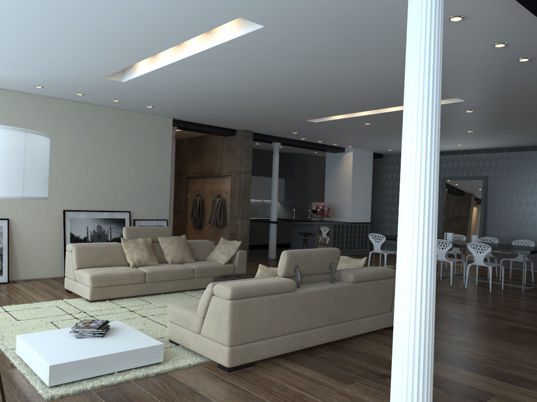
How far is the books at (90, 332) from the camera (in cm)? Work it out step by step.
Edge pixels: (75, 334), (109, 328)
Actual size ~ 29.8 cm
Apparent size = sqrt((109 - 75)**2 + (334 - 328)**2) = 35 px
Focal length ~ 470 px
Depth = focal length * actual size / apparent size = 470 * 29.8 / 35 = 400.2 cm
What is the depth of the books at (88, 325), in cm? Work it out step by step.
Edge pixels: (71, 329), (109, 321)
Actual size ~ 33.7 cm
Apparent size = sqrt((109 - 71)**2 + (329 - 321)**2) = 39 px
Depth = focal length * actual size / apparent size = 470 * 33.7 / 39 = 406.1 cm
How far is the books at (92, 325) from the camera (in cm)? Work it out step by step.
Edge pixels: (75, 324), (107, 324)
Actual size ~ 28.2 cm
Apparent size = 107 - 75 = 32 px
Depth = focal length * actual size / apparent size = 470 * 28.2 / 32 = 414.2 cm
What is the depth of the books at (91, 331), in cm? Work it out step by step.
Edge pixels: (77, 333), (109, 328)
Actual size ~ 28.5 cm
Apparent size = sqrt((109 - 77)**2 + (333 - 328)**2) = 32 px
Depth = focal length * actual size / apparent size = 470 * 28.5 / 32 = 418.6 cm
